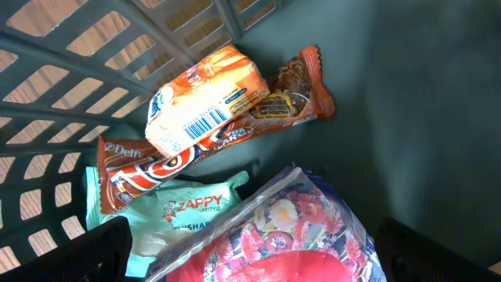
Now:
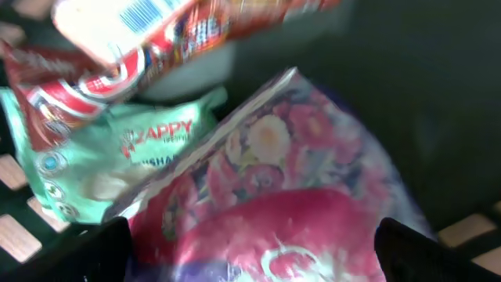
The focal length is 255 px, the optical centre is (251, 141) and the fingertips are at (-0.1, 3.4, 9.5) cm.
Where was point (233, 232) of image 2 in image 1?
[256, 280]
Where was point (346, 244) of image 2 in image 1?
out of view
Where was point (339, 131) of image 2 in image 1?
[329, 213]
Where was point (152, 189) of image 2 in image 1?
[196, 247]
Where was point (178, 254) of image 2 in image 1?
out of view
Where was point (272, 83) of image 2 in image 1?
[284, 175]
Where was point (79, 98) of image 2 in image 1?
[145, 177]
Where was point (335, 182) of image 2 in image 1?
[327, 247]
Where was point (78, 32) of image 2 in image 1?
[157, 139]
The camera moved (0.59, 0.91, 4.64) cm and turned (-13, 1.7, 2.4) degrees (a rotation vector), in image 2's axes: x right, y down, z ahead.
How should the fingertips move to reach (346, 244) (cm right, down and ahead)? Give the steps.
Same point in image 1: out of view, so can't triangulate
Depth by eye ≈ 8.4 cm
Right of the camera = (x - centre x) × depth / focal length = (346 - 251) × 8.4 / 255 = 3.1 cm
Down from the camera = (y - centre y) × depth / focal length = (244 - 141) × 8.4 / 255 = 3.4 cm
From the fingertips = (right, down, depth) - fingertips = (3.1, 3.4, 8.4) - (-0.1, 3.4, 9.5) = (3.2, 0.0, -1.1) cm
Between the fingers? maybe
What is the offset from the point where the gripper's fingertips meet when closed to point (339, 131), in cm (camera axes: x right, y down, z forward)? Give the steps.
Same point in image 1: (329, 213)
Lens distortion: small
Without the rotation = (329, 213) rotated by (13, -1.7, -2.4) degrees = (320, 150)
Shift in x = 320 - 339 = -19 px
Pixels from centre = 320 - 251 = 69 px
Depth = (focal length × move right - pixels from centre × move ahead) / shift = (255 × 0.59 - 69 × 4.64) / (-19) = (150.45 - 320.16) / (-19) = -169.71 / (-19) = 8.9 cm
Right of the camera = (x - centre x) × depth / focal length = (339 - 251) × 8.9 / 255 = 3.1 cm
Down from the camera = (y - centre y) × depth / focal length = (131 - 141) × 8.9 / 255 = -0.3 cm
From the fingertips = (right, down, depth) - fingertips = (3.1, -0.3, 8.9) - (-0.1, 3.4, 9.5) = (3.2, -3.7, -0.6) cm
Between the fingers? no
